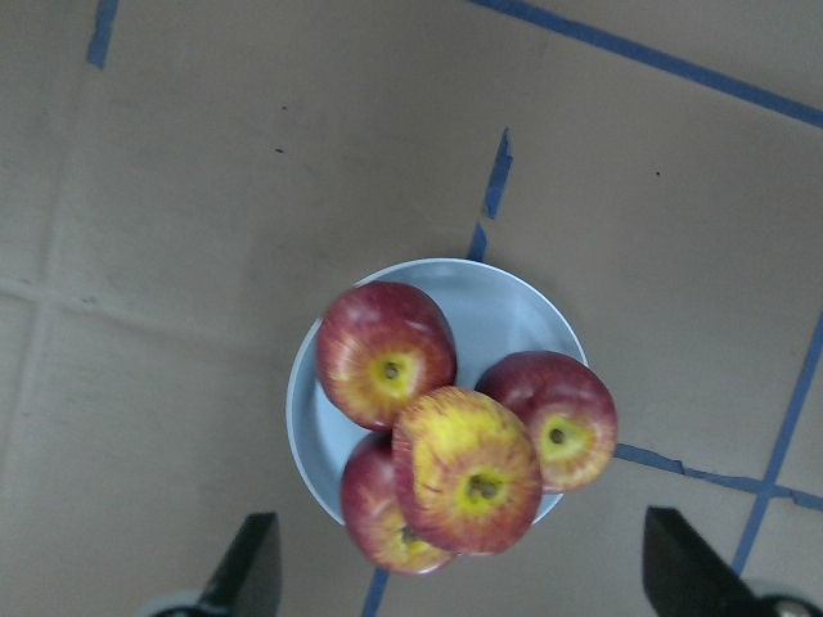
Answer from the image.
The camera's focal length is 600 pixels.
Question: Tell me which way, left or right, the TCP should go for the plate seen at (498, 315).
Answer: Right

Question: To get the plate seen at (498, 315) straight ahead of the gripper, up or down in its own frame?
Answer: Up

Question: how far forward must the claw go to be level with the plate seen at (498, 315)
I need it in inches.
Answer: 7.8 in

